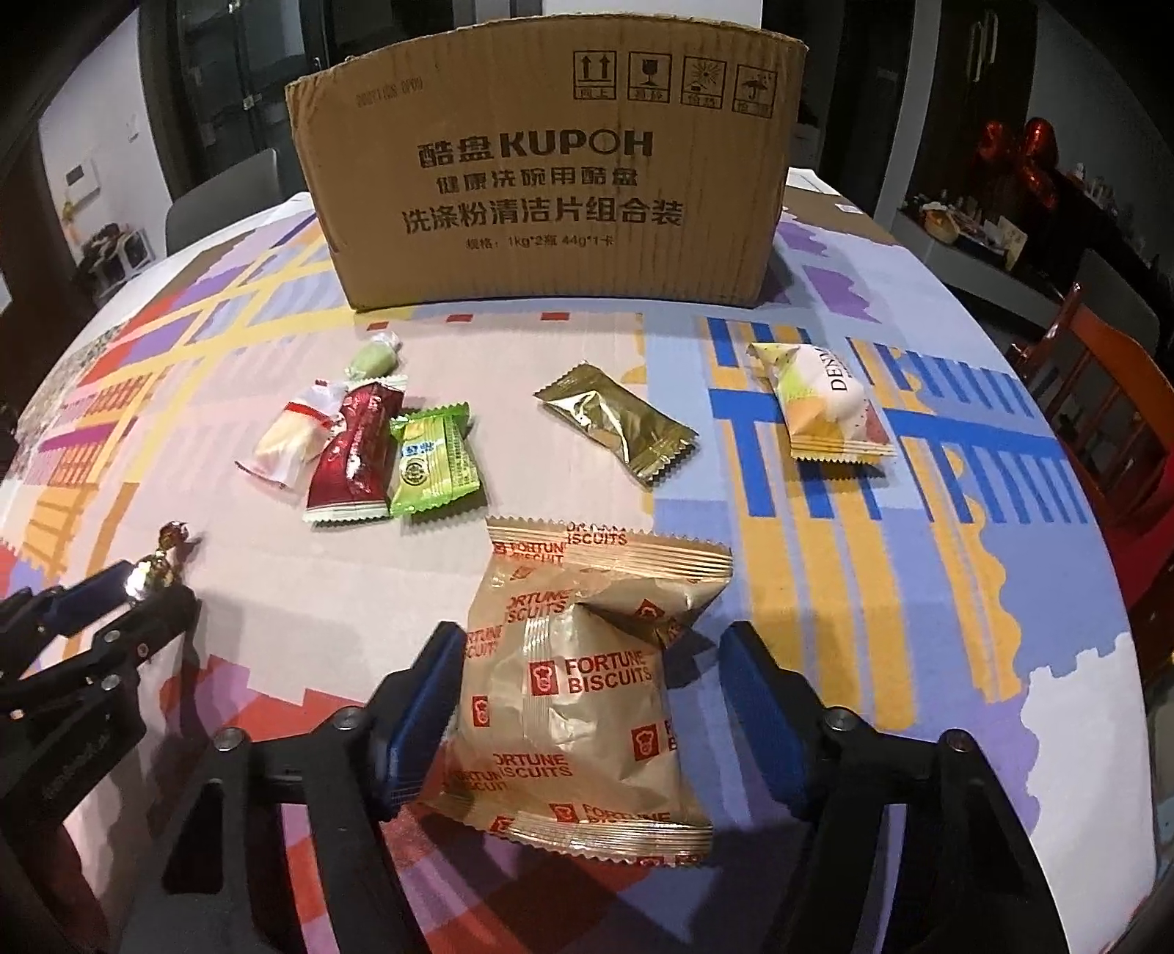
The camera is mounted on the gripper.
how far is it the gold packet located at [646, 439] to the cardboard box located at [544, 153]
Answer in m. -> Looks like 0.13 m.
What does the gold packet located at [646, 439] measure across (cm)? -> Looks like 2 cm.
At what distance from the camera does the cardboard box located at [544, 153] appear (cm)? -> It's about 15 cm away.
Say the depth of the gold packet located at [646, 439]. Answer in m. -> Its depth is about 0.15 m.
